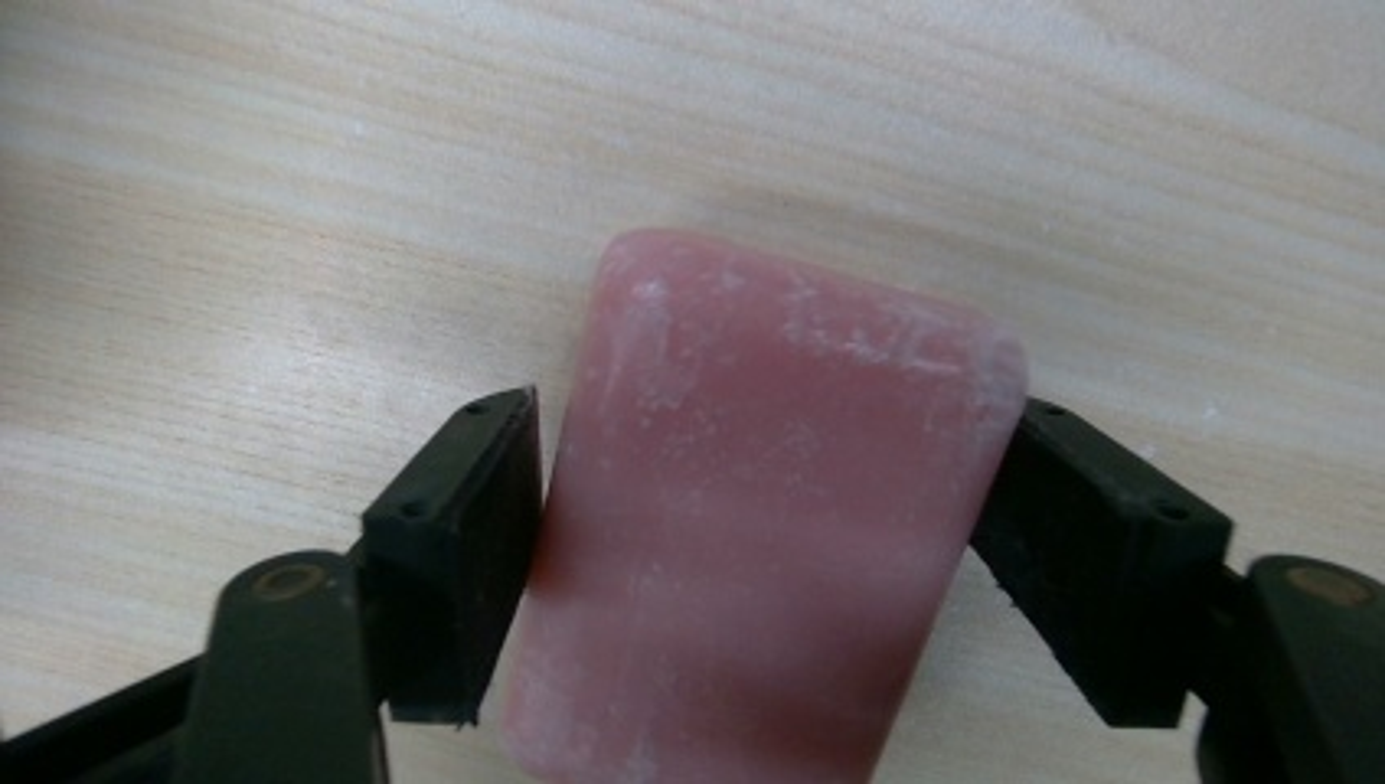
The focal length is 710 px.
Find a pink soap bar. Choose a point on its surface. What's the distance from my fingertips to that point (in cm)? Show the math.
Where the fingertips would meet: at (747, 432), depth ≈ 11.2 cm
Pink soap bar: at (795, 406), depth ≈ 8.1 cm
Forward = object depth - fingertip depth = 8.1 - 11.2 = -3.1 cm
Right of the fingertips ≈ 0.3 cm
Down from the fingertips ≈ -0.5 cm
Total distance = sqrt(forward^2 + right^2 + down^2) = sqrt((-3.1)^2 + 0.3^2 + (-0.5)^2) = 3.2 cm
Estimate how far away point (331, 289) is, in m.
0.111
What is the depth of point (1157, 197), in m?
0.101
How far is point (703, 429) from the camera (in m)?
0.074
